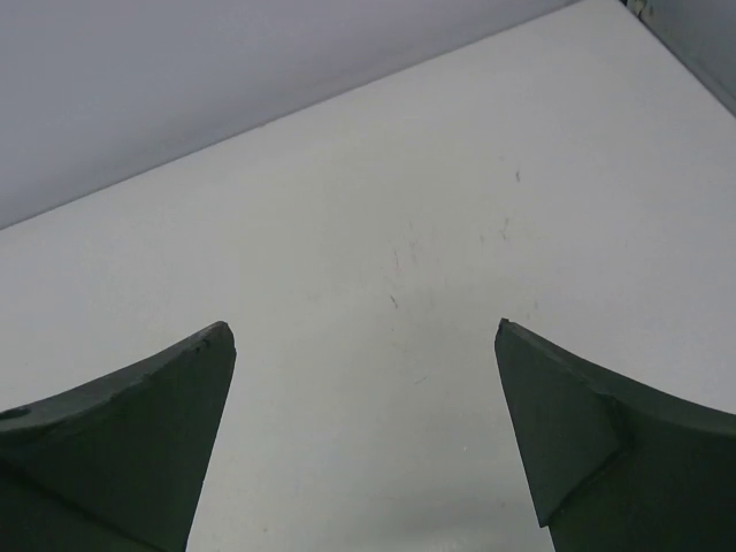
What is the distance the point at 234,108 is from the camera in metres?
0.524

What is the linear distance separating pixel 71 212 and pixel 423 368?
1.668 ft

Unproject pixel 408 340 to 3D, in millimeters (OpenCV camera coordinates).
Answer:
(29, 46, 332)

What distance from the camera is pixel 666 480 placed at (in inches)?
2.58

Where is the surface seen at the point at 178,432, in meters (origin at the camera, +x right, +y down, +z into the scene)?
(-0.046, 0.037, 0.106)

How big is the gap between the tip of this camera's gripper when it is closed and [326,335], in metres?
0.212

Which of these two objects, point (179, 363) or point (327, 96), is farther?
point (327, 96)

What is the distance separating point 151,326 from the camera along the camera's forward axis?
1.381 feet

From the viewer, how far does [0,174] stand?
1.793 feet

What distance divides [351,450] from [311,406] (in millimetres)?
46

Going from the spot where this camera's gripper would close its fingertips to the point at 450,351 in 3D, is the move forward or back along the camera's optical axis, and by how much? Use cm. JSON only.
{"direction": "forward", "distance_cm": 16.8}

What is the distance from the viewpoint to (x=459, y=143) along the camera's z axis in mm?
417

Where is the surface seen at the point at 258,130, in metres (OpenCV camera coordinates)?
(-0.132, -0.176, 0.527)

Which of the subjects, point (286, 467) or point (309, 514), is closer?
point (309, 514)

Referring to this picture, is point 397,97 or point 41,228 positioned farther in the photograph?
point 41,228

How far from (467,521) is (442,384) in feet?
0.277

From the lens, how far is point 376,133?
0.459 m

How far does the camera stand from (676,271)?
11.67 inches

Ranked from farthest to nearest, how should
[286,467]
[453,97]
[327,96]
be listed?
[327,96] → [453,97] → [286,467]

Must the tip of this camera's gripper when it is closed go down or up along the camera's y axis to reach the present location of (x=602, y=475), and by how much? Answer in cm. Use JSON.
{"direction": "down", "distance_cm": 1.9}

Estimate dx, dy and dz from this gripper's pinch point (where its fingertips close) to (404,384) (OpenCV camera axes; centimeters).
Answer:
(2.6, 5.7, 16.7)

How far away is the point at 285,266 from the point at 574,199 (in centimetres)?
24.8

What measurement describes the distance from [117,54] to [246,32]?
13.4 centimetres

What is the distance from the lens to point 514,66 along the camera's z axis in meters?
0.447

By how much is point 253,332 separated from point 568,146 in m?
0.310

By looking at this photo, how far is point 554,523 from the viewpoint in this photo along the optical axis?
0.104m

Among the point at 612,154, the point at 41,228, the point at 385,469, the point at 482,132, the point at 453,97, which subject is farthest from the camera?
the point at 41,228
